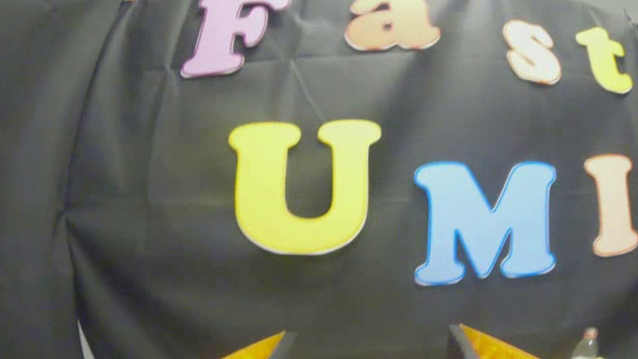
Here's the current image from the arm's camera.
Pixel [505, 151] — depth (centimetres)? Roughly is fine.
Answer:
about 46cm
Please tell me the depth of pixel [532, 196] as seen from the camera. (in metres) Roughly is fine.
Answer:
about 0.45m
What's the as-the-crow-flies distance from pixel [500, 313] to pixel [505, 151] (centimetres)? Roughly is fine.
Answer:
about 31cm
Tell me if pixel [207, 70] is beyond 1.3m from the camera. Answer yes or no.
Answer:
no
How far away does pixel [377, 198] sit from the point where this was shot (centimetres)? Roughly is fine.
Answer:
about 48cm
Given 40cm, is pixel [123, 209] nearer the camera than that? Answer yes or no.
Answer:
no
